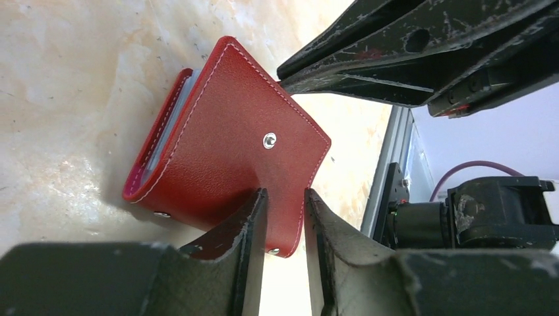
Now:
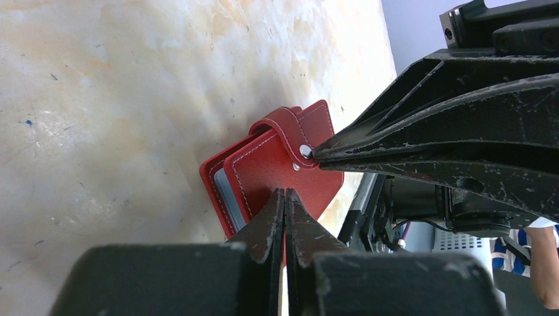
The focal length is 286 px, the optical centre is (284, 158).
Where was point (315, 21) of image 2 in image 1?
hidden
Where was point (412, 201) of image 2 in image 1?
[418, 237]
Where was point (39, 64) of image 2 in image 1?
out of view
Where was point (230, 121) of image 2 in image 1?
hidden
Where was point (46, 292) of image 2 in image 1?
out of view
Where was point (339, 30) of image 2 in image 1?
hidden
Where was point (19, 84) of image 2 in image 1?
out of view
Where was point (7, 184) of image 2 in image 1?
out of view
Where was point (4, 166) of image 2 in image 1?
out of view
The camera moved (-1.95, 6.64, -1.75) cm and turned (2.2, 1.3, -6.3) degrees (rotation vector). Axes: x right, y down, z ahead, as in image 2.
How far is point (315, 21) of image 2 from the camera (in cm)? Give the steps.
Match in image 1: hidden, so can't triangulate
Depth by eye ≈ 25.3 cm
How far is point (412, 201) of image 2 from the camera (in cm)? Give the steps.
Match in image 1: (418, 237)
Lens distortion: small
Corrected for the turn = (418, 237) rotated by (-2.2, -1.3, 6.3) degrees = (402, 262)
Disparity in y = 262 − 201 = 61 px
Pixels from centre = 262 − 158 = 104 px
Depth = (focal length × move down − pixels from centre × move ahead) ÷ disparity = (286 × 6.64 − 104 × (-1.75)) ÷ 61 = (1899.04 − (-182)) ÷ 61 = 2081.04 ÷ 61 = 34.1 cm
